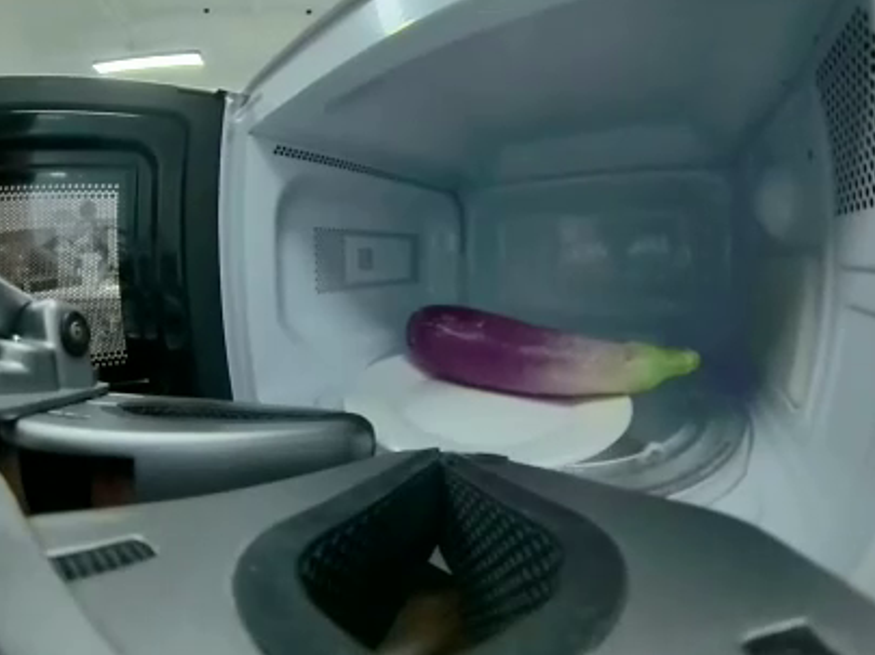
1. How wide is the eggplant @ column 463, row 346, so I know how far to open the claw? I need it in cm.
3.4 centimetres
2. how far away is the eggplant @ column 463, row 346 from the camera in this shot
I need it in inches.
7.4 inches
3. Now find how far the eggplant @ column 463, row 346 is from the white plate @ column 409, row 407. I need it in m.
0.046 metres
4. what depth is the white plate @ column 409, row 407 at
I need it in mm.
166 millimetres
